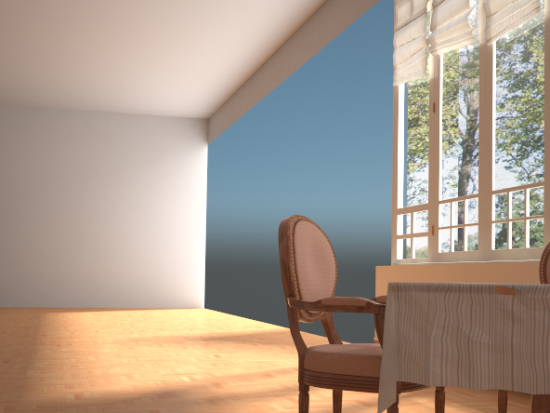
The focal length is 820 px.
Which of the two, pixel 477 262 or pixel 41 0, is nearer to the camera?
pixel 477 262

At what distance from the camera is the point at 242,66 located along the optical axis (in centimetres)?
1316

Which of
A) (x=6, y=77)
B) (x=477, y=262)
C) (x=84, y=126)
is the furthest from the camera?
(x=84, y=126)

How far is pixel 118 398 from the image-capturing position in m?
4.55

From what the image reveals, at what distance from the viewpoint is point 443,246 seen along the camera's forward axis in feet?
21.2

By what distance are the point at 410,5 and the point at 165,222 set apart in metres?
10.8

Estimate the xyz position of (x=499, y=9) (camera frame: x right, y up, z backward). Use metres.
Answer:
(1.54, 1.35, -5.68)

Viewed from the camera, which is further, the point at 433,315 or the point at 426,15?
the point at 426,15

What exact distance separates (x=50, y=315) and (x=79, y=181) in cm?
418

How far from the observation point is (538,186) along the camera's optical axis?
5.19 m

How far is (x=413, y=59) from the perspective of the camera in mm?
7036

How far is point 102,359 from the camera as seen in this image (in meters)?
6.63

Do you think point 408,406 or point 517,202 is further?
point 517,202

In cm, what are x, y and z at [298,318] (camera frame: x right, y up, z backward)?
(9, -41, -302)

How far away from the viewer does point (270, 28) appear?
36.5 feet

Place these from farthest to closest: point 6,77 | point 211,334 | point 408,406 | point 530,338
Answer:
1. point 6,77
2. point 211,334
3. point 408,406
4. point 530,338

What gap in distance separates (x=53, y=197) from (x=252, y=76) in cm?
542

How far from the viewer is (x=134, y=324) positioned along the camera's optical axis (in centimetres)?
1142

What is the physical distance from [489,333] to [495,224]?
3.45 meters

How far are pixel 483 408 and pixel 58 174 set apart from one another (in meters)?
13.6

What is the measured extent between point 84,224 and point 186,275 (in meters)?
2.32

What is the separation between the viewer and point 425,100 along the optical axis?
6.90 metres

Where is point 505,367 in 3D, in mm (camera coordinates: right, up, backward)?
(667, -465, -2347)
